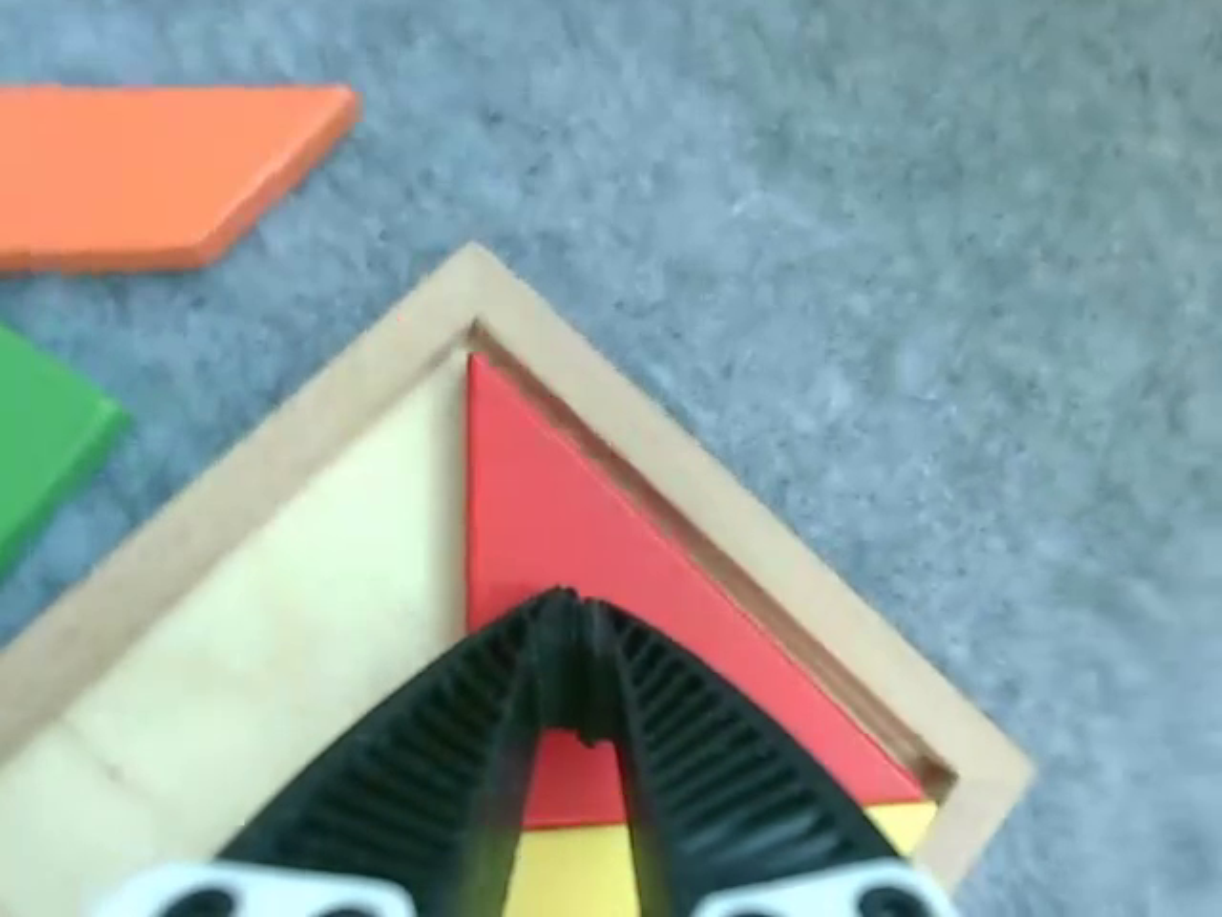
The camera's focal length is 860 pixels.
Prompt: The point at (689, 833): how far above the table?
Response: 0.049 metres

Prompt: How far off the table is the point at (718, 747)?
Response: 0.040 metres

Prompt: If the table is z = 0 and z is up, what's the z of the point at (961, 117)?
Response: 0.000 metres

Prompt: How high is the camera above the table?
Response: 0.133 metres

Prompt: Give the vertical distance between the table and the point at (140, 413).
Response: 0.000 metres

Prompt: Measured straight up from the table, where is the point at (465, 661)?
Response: 0.024 metres

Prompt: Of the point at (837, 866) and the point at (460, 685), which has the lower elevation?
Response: the point at (460, 685)

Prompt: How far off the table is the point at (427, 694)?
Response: 0.029 metres

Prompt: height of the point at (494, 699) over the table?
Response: 0.029 metres

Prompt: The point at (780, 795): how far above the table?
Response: 0.047 metres

